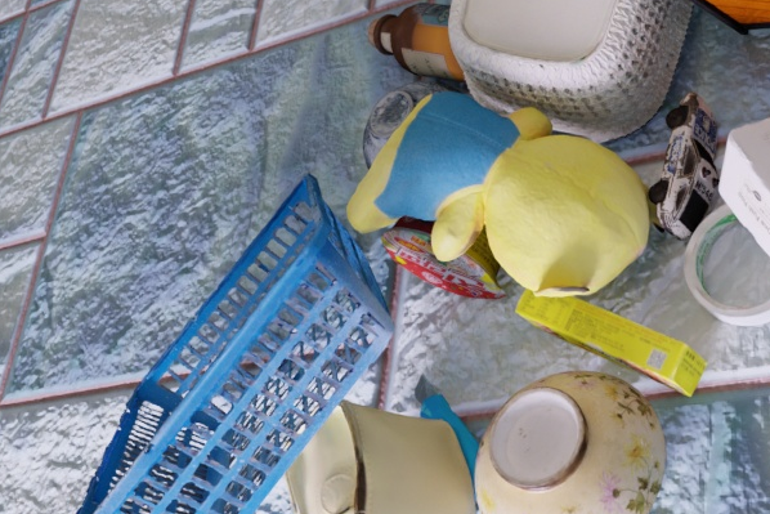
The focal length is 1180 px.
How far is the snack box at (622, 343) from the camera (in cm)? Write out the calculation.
Opposite edges: (522, 295), (701, 377)
Real size ~ 14.4 cm
Size in the image = sqrt((701 - 522)**2 + (377 - 295)**2) = 197 px
Depth = focal length * real size / size in the image = 1180 * 14.4 / 197 = 86.3 cm
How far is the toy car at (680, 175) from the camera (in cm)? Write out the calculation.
Opposite edges: (698, 94), (664, 232)
Real size ~ 10.6 cm
Size in the image = sqrt((698 - 664)**2 + (232 - 94)**2) = 142 px
Depth = focal length * real size / size in the image = 1180 * 10.6 / 142 = 88.1 cm
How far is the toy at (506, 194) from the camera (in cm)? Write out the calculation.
Opposite edges: (377, 152), (646, 246)
Real size ~ 20.9 cm
Size in the image = sqrt((646 - 377)**2 + (246 - 152)**2) = 285 px
Depth = focal length * real size / size in the image = 1180 * 20.9 / 285 = 86.5 cm
